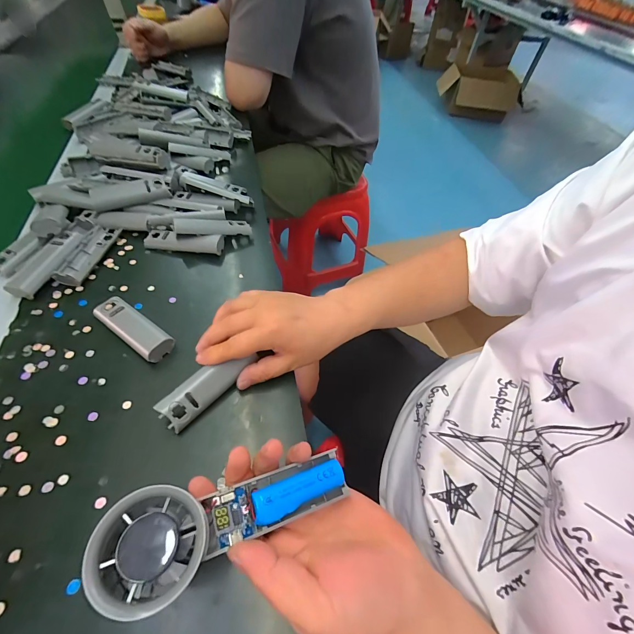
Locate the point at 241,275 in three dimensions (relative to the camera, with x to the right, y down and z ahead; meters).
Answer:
(-0.103, -0.056, 0.418)

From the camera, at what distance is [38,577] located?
225mm

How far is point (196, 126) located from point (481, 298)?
0.63 metres

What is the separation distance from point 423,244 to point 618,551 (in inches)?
41.95

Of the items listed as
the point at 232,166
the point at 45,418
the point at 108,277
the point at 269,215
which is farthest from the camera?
the point at 269,215

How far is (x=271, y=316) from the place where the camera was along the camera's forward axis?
30.1 centimetres

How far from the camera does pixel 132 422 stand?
0.967 feet

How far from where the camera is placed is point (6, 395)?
29.9 centimetres

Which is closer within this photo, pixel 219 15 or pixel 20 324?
pixel 20 324

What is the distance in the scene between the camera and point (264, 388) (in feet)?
1.04

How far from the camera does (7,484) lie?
256 millimetres

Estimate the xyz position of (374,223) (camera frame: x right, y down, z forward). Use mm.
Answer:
(253, -413, 1362)

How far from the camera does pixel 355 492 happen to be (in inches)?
9.39

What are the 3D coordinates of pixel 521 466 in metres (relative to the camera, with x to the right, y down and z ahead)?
(0.174, 0.127, 0.263)

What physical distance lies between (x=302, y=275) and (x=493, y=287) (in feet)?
3.31

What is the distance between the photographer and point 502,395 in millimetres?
304

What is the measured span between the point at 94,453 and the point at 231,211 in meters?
0.36

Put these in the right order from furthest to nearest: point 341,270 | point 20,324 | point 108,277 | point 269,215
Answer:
point 341,270
point 269,215
point 108,277
point 20,324

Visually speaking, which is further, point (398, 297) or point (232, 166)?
point (232, 166)

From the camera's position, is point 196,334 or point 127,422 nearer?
point 127,422

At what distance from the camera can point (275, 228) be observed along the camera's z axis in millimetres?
1482

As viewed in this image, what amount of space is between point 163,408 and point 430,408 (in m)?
0.27

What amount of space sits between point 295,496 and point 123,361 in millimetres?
240
